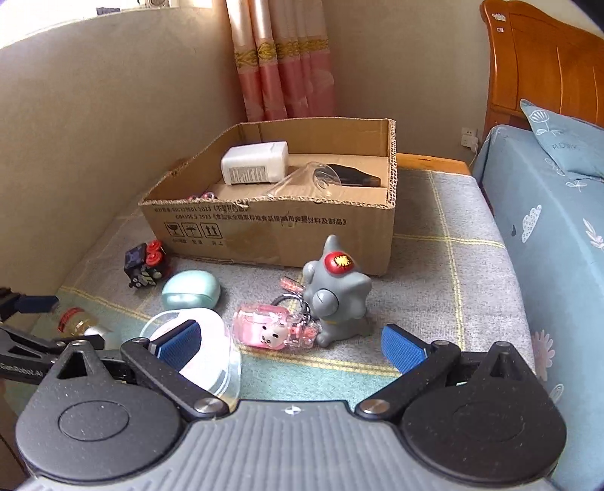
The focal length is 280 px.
The range from the camera to the spot at pixel <409, 85> is 102.8 centimetres.
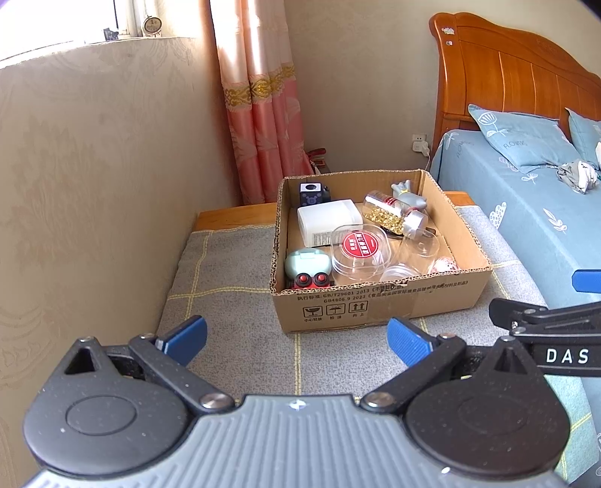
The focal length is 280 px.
The range from the camera to the spot at pixel <69, 252> is 19.2 centimetres.
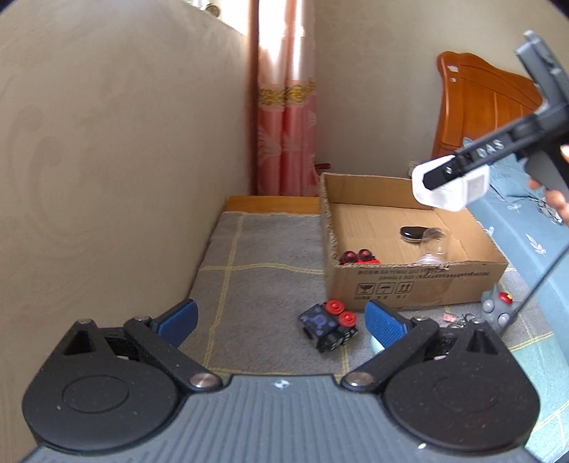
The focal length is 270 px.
The range from the camera to the spot at pixel <274, 112> is 65.3 centimetres.
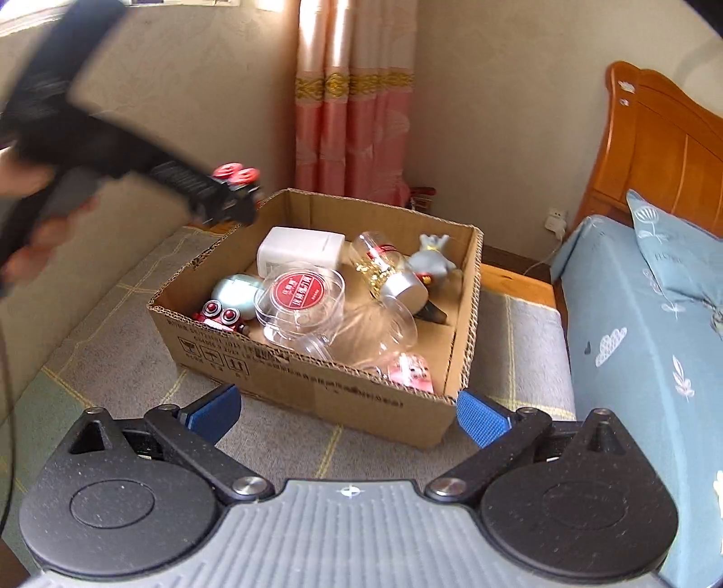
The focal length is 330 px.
The range from the camera to the spot at pixel <400, 164> is 99.3 centimetres.
